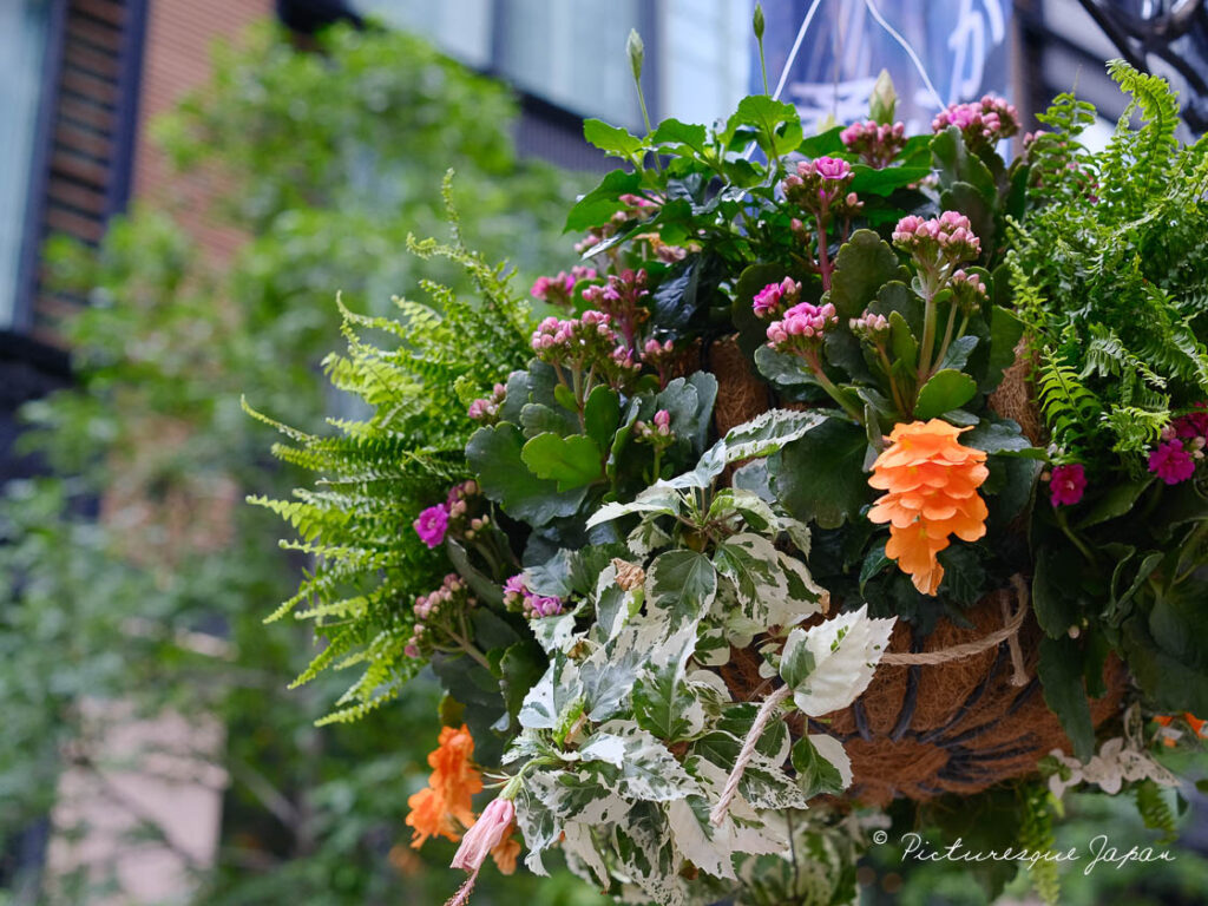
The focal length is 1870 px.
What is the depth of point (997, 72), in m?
1.28
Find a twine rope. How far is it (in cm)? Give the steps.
Location: (891, 660)
Edges: (709, 812), (1025, 616)
Size in the image = sqrt((1025 - 709)**2 + (812 - 616)**2) = 372 px
Real size ~ 18.5 cm
Distance = focal length * real size / size in the image = 1870 * 18.5 / 372 = 93.0 cm
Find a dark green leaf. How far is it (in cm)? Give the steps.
Location: (1067, 691)
Edges: (1051, 638), (1087, 760)
Size in the image = sqrt((1087 - 1051)**2 + (760 - 638)**2) = 127 px
Real size ~ 6.5 cm
Distance = focal length * real size / size in the image = 1870 * 6.5 / 127 = 95.7 cm
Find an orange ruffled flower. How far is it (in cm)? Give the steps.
Location: (927, 497)
Edges: (921, 592), (934, 418)
Size in the image = sqrt((934 - 921)**2 + (592 - 418)**2) = 174 px
Real size ~ 8.0 cm
Distance = focal length * real size / size in the image = 1870 * 8.0 / 174 = 86.0 cm
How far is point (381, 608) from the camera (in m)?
1.06
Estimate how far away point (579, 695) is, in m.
0.89
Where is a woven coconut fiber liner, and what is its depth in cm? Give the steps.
Location: (940, 671)
Edges: (730, 339), (991, 785)
Size in the image = sqrt((991 - 730)**2 + (785 - 339)**2) = 517 px
Real size ~ 27.6 cm
Distance = focal length * real size / size in the image = 1870 * 27.6 / 517 = 99.8 cm
